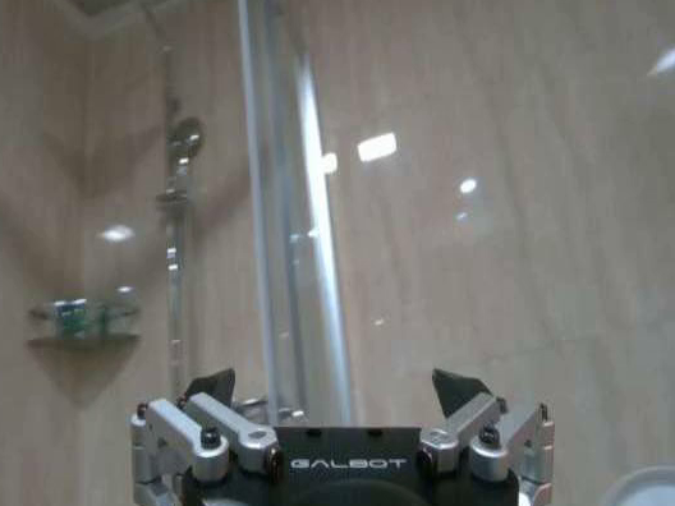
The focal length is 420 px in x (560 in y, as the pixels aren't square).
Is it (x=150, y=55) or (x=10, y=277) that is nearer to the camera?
(x=10, y=277)

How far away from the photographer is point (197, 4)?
145.8 centimetres

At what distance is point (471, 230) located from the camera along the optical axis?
45.46 inches

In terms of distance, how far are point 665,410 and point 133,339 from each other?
55.92 inches

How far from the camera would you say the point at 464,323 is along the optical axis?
111.2 centimetres

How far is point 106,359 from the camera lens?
4.185 ft

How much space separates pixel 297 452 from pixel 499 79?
1.250 m

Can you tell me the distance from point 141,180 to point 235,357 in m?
0.580

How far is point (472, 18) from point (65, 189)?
1366 mm

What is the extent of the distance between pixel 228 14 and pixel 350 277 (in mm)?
839

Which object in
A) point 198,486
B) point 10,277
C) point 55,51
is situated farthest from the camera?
point 55,51

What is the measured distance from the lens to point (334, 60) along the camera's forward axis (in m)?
1.317

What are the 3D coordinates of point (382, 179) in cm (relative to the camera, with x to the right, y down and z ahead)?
(13.3, -16.3, 122.6)

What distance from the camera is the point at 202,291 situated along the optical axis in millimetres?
1264

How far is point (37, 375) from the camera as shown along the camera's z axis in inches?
44.30

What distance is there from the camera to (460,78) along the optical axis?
1.232m

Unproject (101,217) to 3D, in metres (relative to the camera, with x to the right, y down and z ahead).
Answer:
(-0.812, -0.091, 1.375)

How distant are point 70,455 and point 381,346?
955 mm

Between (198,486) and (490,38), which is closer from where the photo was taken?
(198,486)

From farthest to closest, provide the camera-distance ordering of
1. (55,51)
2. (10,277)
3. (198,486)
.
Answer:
(55,51), (10,277), (198,486)

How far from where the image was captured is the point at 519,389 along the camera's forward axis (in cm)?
103.8

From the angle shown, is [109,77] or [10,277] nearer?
[10,277]

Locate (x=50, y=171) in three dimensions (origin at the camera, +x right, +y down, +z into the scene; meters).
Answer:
(-0.926, -0.197, 1.274)
